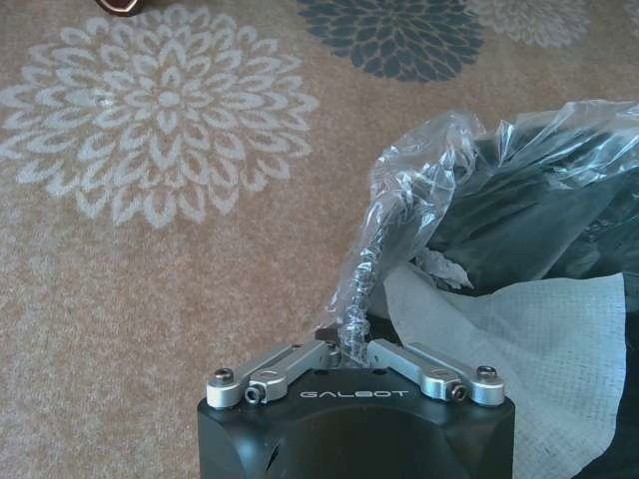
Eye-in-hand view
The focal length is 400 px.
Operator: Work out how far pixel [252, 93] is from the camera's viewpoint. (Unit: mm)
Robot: Roughly 626 mm
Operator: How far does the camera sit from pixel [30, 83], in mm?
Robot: Roughly 566 mm
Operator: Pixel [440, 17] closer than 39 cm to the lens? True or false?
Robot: False
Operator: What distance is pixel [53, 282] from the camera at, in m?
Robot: Roughly 0.448 m
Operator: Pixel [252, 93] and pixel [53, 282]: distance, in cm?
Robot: Roughly 39.0 cm
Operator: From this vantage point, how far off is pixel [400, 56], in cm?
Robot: Roughly 72.7 cm
